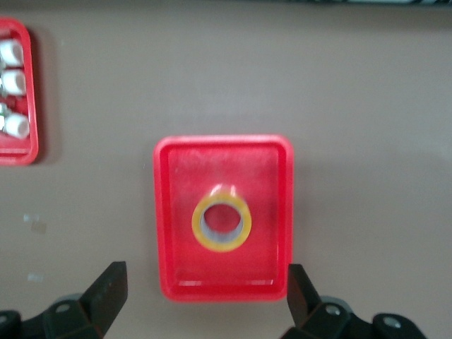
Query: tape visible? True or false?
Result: True
